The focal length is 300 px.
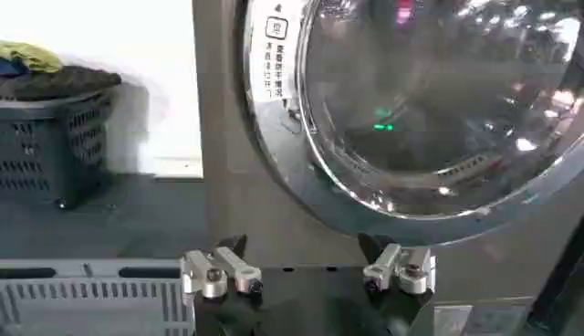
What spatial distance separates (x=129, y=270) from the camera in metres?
0.479

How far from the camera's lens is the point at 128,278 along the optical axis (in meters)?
0.481

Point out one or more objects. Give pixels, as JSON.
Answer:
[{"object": "grey slatted crate", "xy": [92, 301]}, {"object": "dryer door", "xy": [429, 101]}]
